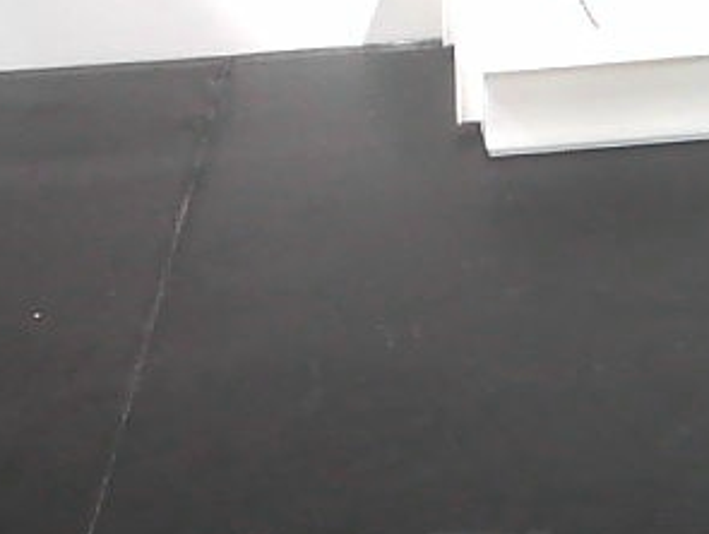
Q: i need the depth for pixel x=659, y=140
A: Approximately 603 millimetres.
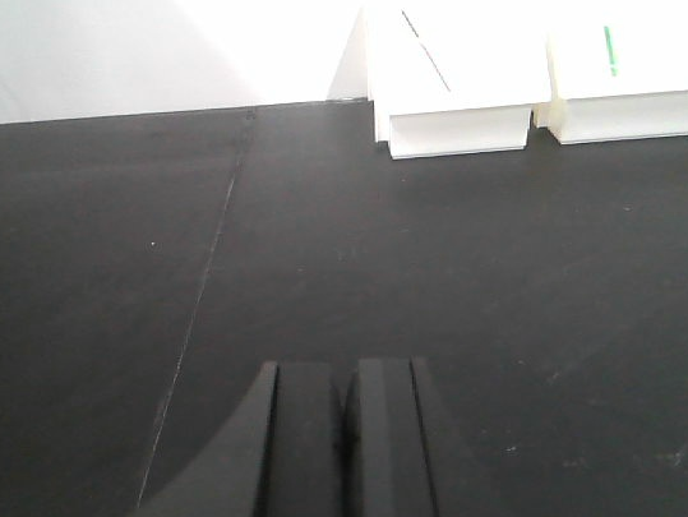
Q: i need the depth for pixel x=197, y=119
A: Approximately 754 millimetres.
